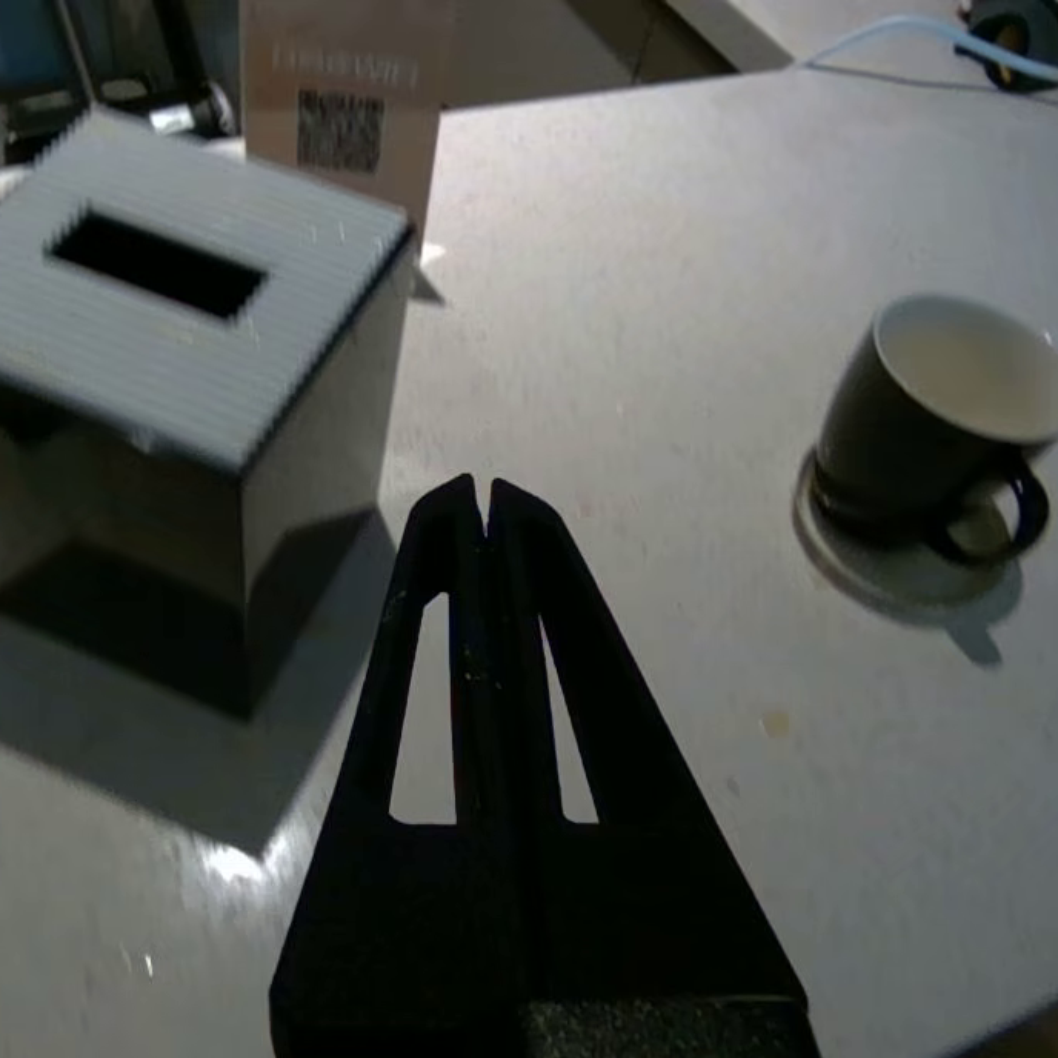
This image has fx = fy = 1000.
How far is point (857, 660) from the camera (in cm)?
45.3
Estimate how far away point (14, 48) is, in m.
1.67
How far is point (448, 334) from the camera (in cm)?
55.4
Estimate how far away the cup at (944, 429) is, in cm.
45.3
